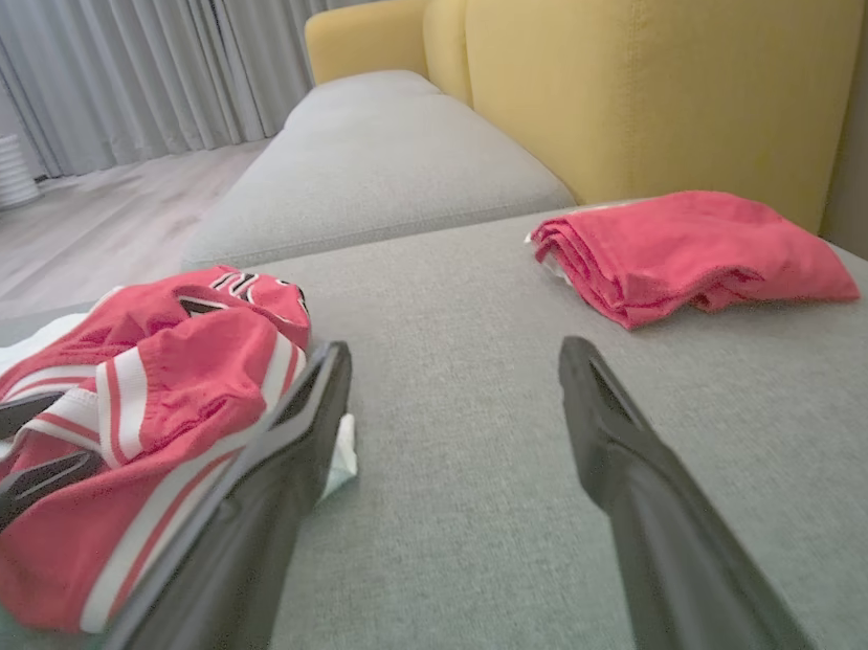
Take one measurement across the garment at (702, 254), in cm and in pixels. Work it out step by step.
Physical size ≈ 15.9 cm
Edge pixels: (564, 273), (819, 239)
Apparent size = √((819 - 564)² + (273 - 239)²) = 257 px
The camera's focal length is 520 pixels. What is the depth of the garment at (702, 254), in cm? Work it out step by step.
Depth = focal length × physical size / apparent size = 520 × 15.9 / 257 = 32.2 cm
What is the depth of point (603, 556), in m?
0.194
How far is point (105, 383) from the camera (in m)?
0.206
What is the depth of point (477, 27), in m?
1.291
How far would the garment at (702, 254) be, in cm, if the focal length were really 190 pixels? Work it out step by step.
Depth = focal length × physical size / apparent size = 190 × 15.9 / 257 = 11.8 cm
